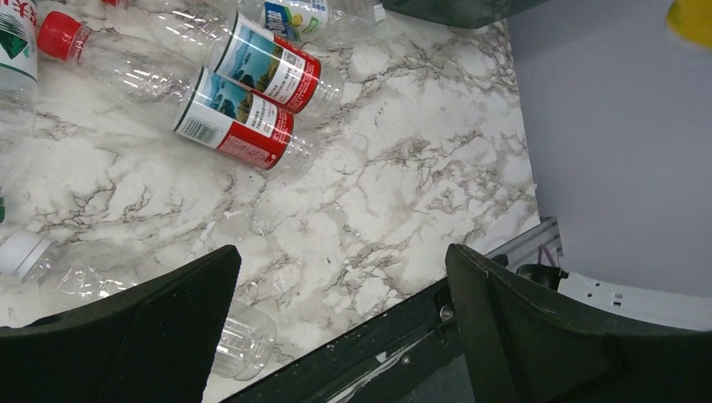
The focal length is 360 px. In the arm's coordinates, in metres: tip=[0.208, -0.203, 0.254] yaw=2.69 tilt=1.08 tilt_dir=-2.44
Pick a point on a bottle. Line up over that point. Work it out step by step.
Bottle: pixel (156, 90)
Spot straight below the gripper: (193, 239)
Offset right in the image ≈ -0.035 m
Offset up in the image ≈ 0.137 m
Image right, in the arm's axes = (cos(yaw), sin(yaw)) = (cos(2.69), sin(2.69)) = (-0.900, 0.436)
Image up, in the arm's axes = (-sin(yaw), cos(yaw)) = (-0.436, -0.900)
Move = offset right · image right + offset up · image up = -0.035 · (-0.900, 0.436) + 0.137 · (-0.436, -0.900) = (-0.028, -0.139) m
New position = tip + move = (0.208, -0.203) + (-0.028, -0.139) = (0.180, -0.342) m
Length of the move = √((-0.028)² + (-0.139)²) = 0.142 m
Lined up already (within 0.02 m)? 0.142 ≥ 0.02, so no
